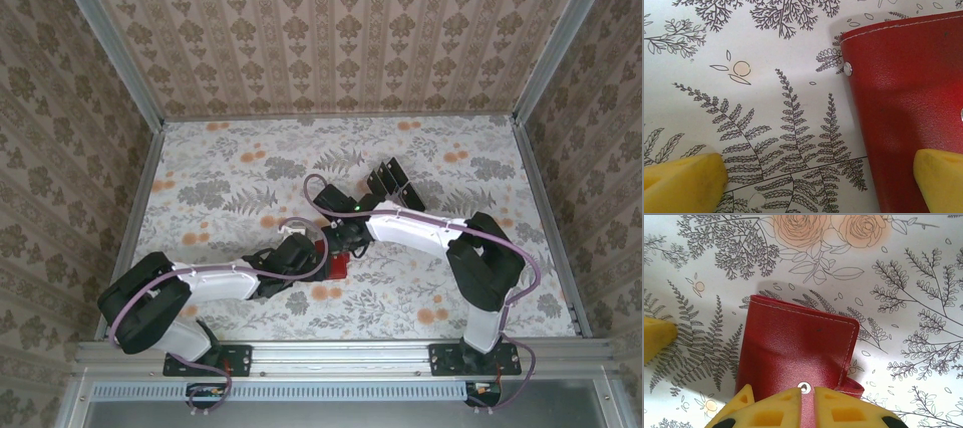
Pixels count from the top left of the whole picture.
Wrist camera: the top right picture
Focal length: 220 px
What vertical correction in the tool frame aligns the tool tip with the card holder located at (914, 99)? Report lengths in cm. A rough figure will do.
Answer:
Up by 2 centimetres.
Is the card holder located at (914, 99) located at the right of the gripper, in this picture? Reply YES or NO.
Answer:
YES.
